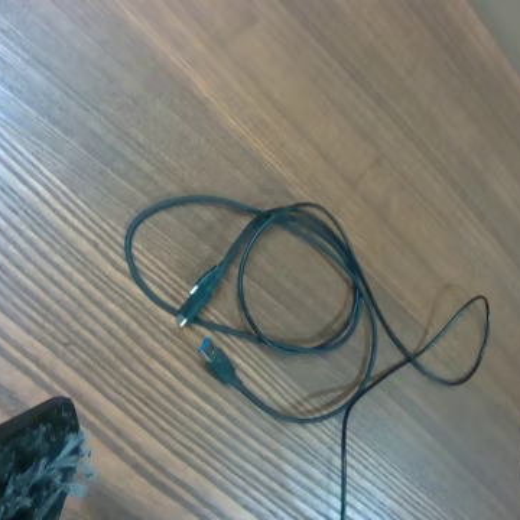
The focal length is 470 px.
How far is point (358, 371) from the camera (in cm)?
40.8
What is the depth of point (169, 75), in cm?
35.3
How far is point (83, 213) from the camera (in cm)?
30.8
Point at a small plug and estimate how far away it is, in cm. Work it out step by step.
Pixel: (217, 361)
Edge pixels: (201, 346), (238, 383)
Apparent span = √((238 − 201)² + (383 − 346)²) = 52 px
Real span ≈ 3.9 cm
Distance = focal length × real span / apparent span = 470 × 3.9 / 52 = 35.2 cm
